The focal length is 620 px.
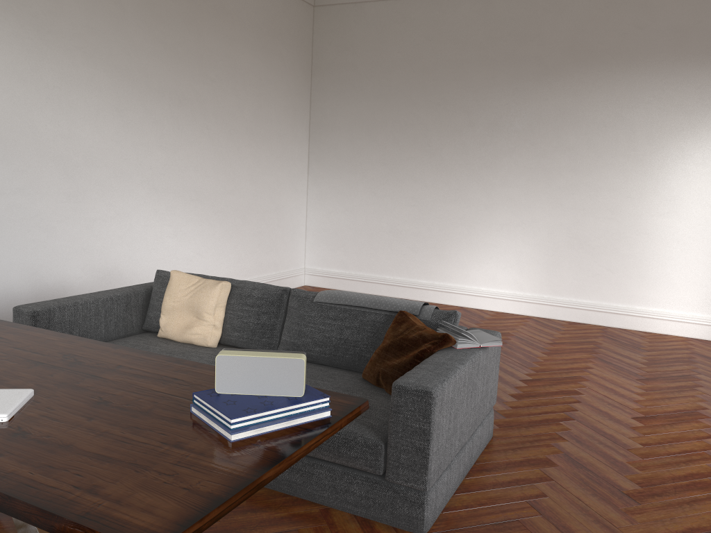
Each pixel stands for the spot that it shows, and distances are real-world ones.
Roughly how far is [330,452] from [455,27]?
5925mm

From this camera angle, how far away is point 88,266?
5217 millimetres

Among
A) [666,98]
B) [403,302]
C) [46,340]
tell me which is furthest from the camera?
[666,98]

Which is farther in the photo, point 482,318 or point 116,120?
point 482,318

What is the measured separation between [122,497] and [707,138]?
6617 millimetres

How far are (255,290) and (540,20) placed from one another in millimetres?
4852

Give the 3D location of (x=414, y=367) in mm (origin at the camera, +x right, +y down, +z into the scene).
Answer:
(296, 442, 3105)

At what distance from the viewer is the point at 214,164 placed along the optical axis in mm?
6541

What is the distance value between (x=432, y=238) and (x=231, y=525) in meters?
5.45

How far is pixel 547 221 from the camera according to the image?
23.0 ft

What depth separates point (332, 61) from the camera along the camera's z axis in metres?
7.92

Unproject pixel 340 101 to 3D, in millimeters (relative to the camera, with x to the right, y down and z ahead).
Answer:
(-193, -2301, 7944)

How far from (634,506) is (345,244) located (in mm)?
5650

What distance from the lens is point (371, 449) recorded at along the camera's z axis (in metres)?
2.67

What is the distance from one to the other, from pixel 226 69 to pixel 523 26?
332 cm

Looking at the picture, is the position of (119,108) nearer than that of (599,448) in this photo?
No

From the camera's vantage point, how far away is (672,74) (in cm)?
629

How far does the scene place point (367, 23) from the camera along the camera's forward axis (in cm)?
765

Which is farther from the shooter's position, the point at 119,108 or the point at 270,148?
the point at 270,148

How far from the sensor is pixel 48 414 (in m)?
1.82

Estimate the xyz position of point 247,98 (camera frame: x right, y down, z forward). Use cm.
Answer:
(-121, -204, 692)

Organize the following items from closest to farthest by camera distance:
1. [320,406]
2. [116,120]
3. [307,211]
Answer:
[320,406] → [116,120] → [307,211]

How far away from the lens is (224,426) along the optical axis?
1736mm
